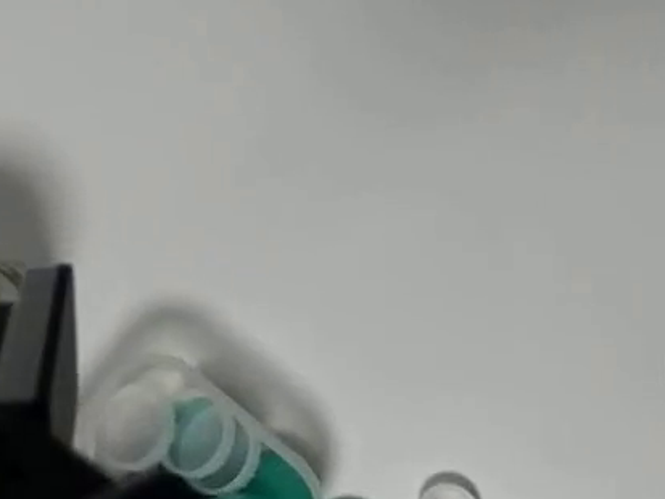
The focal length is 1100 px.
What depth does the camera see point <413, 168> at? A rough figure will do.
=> approximately 53 centimetres
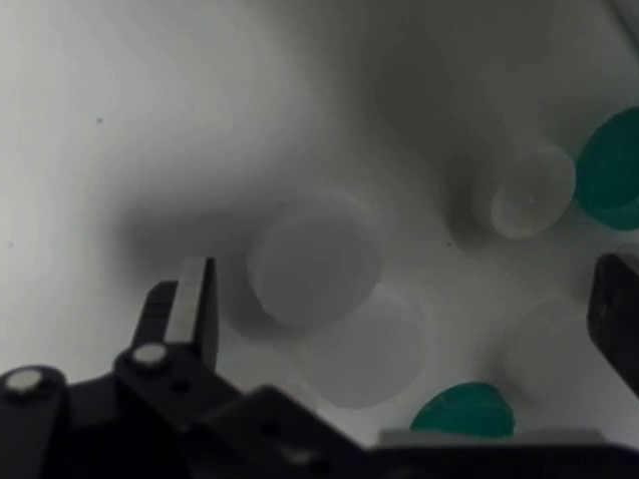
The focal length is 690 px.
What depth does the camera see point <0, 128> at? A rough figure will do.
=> approximately 15 centimetres
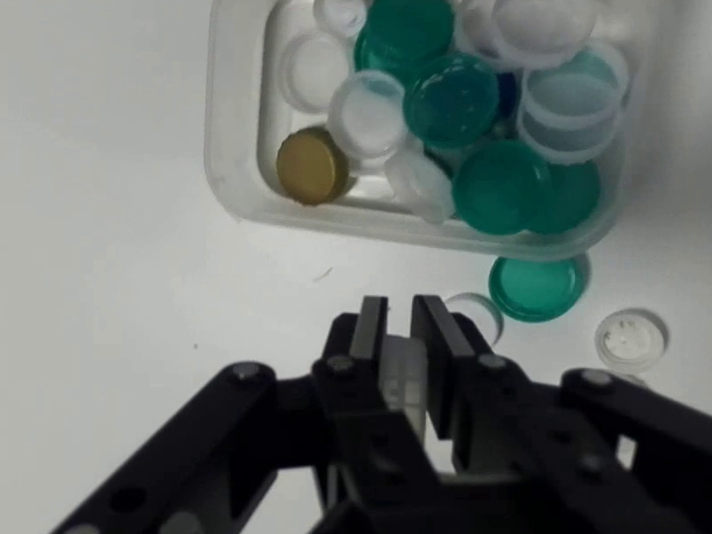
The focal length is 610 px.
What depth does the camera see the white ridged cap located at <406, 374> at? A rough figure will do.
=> approximately 15 centimetres
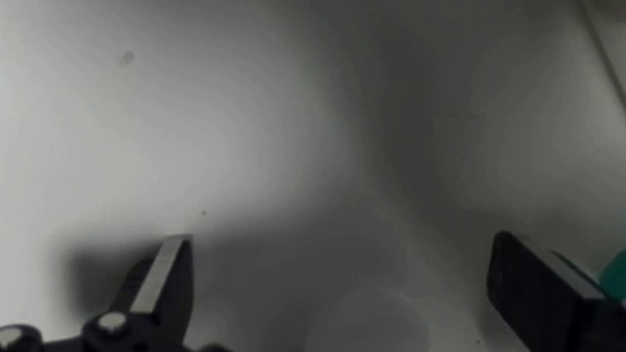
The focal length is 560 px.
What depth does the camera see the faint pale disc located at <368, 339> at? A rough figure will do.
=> approximately 18 centimetres
